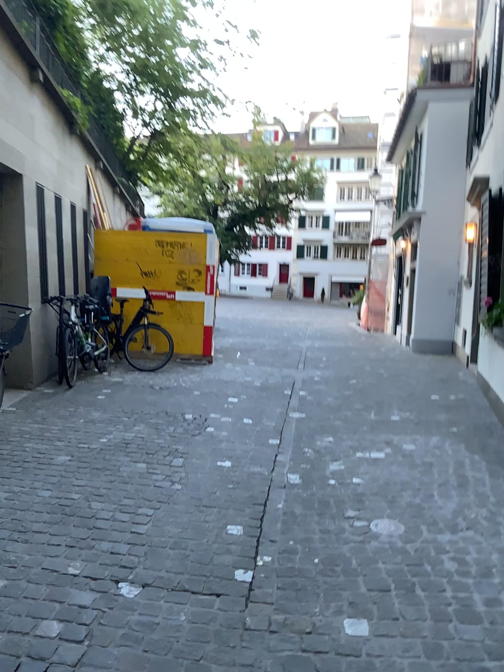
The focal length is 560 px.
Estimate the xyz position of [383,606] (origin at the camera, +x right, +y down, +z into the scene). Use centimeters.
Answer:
(53, 112, 226)

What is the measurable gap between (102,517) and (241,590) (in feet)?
3.18

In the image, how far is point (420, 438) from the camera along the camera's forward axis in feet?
14.8

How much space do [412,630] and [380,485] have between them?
147 centimetres

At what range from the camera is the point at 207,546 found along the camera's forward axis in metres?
2.75

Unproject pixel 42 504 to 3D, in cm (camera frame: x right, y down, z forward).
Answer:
(-116, 98, 311)

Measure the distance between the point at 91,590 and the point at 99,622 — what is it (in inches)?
8.6

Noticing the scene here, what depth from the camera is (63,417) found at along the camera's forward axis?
4918 mm

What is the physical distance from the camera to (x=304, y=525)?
302 centimetres

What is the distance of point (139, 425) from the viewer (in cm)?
485

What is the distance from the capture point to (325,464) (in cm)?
399

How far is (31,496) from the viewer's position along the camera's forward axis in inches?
126

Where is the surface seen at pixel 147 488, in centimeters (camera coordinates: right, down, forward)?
(-64, 98, 343)

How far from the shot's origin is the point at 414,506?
3209 millimetres

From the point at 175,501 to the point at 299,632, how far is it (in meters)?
1.32

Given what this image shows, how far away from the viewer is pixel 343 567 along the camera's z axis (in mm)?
2574
